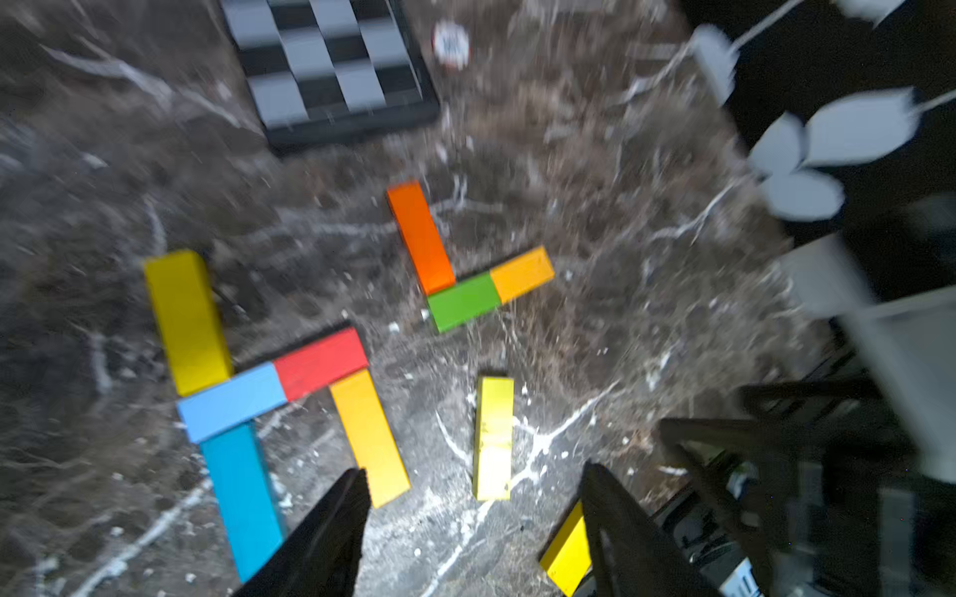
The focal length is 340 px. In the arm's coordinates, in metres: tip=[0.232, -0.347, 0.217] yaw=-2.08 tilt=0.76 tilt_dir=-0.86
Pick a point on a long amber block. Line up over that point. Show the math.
Long amber block: at (369, 436)
Where the gripper would land: (398, 412)
Gap right in the picture ≈ -0.022 m
Gap up in the picture ≈ -0.014 m
Picture right, in the arm's axes = (cos(yaw), sin(yaw)) = (cos(-2.08), sin(-2.08)) = (-0.487, -0.873)
Picture up, in the arm's axes = (-sin(yaw), cos(yaw)) = (0.873, -0.487)
Move = gap right × picture right + gap up × picture up = -0.022 × (-0.487, -0.873) + (-0.014) × (0.873, -0.487) = (-0.002, 0.026) m
New position = tip + move = (0.232, -0.347) + (-0.002, 0.026) = (0.230, -0.321) m
Length of the move = √((-0.002)² + 0.026²) = 0.026 m
Lined up already (within 0.02 m)? 0.026 ≥ 0.02, so no
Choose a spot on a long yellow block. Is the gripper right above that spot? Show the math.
Long yellow block: at (186, 324)
Where the gripper would land: (398, 412)
Gap right in the picture ≈ -0.147 m
Gap up in the picture ≈ 0.060 m
Picture right, in the arm's axes = (cos(yaw), sin(yaw)) = (cos(-2.08), sin(-2.08)) = (-0.487, -0.873)
Picture up, in the arm's axes = (-sin(yaw), cos(yaw)) = (0.873, -0.487)
Move = gap right × picture right + gap up × picture up = -0.147 × (-0.487, -0.873) + 0.060 × (0.873, -0.487) = (0.124, 0.099) m
New position = tip + move = (0.232, -0.347) + (0.124, 0.099) = (0.356, -0.248) m
Length of the move = √(0.124² + 0.099²) = 0.159 m
Lined up (within 0.02 m)? 0.159 ≥ 0.02, so no
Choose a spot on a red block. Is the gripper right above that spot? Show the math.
Red block: at (319, 363)
Where the gripper would land: (398, 412)
Gap right in the picture ≈ -0.060 m
Gap up in the picture ≈ 0.036 m
Picture right, in the arm's axes = (cos(yaw), sin(yaw)) = (cos(-2.08), sin(-2.08)) = (-0.487, -0.873)
Picture up, in the arm's axes = (-sin(yaw), cos(yaw)) = (0.873, -0.487)
Move = gap right × picture right + gap up × picture up = -0.060 × (-0.487, -0.873) + 0.036 × (0.873, -0.487) = (0.061, 0.035) m
New position = tip + move = (0.232, -0.347) + (0.061, 0.035) = (0.293, -0.312) m
Length of the move = √(0.061² + 0.035²) = 0.070 m
Lined up (within 0.02 m)? 0.070 ≥ 0.02, so no
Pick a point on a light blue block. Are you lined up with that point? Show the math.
Light blue block: at (231, 400)
Where the gripper would land: (398, 412)
Gap right in the picture ≈ -0.115 m
Gap up in the picture ≈ 0.013 m
Picture right, in the arm's axes = (cos(yaw), sin(yaw)) = (cos(-2.08), sin(-2.08)) = (-0.487, -0.873)
Picture up, in the arm's axes = (-sin(yaw), cos(yaw)) = (0.873, -0.487)
Move = gap right × picture right + gap up × picture up = -0.115 × (-0.487, -0.873) + 0.013 × (0.873, -0.487) = (0.067, 0.094) m
New position = tip + move = (0.232, -0.347) + (0.067, 0.094) = (0.299, -0.253) m
Length of the move = √(0.067² + 0.094²) = 0.115 m
Lined up (within 0.02 m)? 0.115 ≥ 0.02, so no
